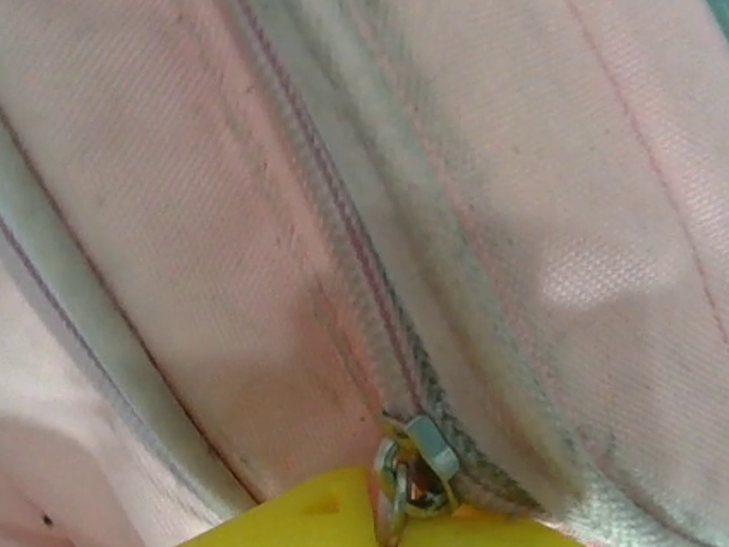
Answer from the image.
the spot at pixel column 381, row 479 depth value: 3.3 in
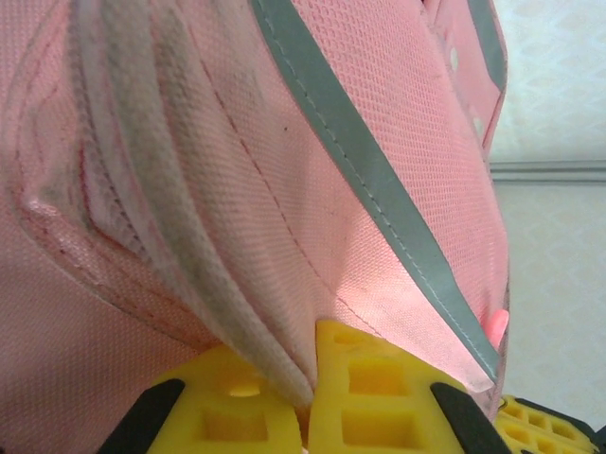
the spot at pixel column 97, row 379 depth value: 3.0 in
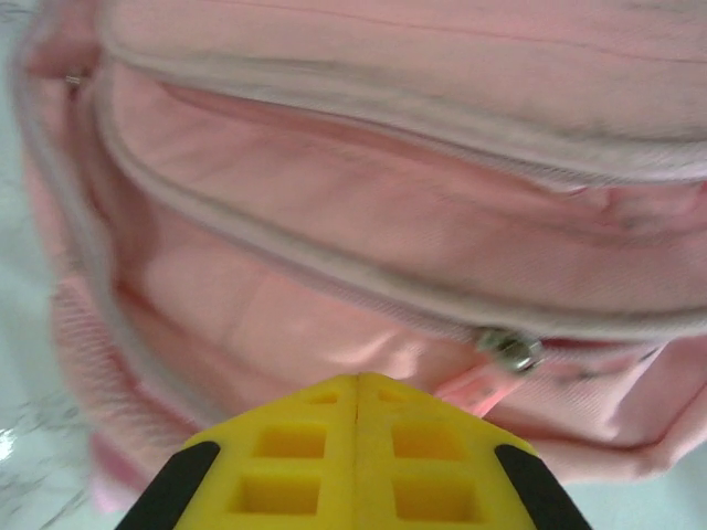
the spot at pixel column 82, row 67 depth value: 7.7 in
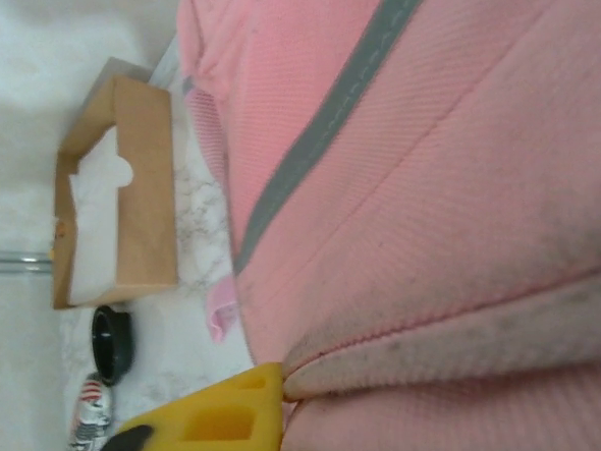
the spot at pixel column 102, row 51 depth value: 16.8 in
